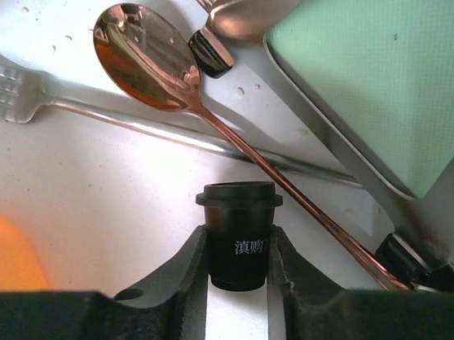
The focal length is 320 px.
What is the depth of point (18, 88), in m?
0.156
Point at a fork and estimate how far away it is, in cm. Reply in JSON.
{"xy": [11, 93], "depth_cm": 15.6}
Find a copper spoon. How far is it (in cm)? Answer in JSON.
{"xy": [142, 52], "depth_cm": 13.9}
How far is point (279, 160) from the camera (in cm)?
14.6
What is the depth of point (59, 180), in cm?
15.7
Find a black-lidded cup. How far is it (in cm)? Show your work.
Pixel: (240, 207)
Opposite edges: (238, 182), (244, 291)
Size in the image = sqrt((244 - 238)**2 + (291 - 182)**2) = 109 px
True size ~ 4.4 cm
Depth = focal length * true size / size in the image = 320 * 4.4 / 109 = 12.9 cm
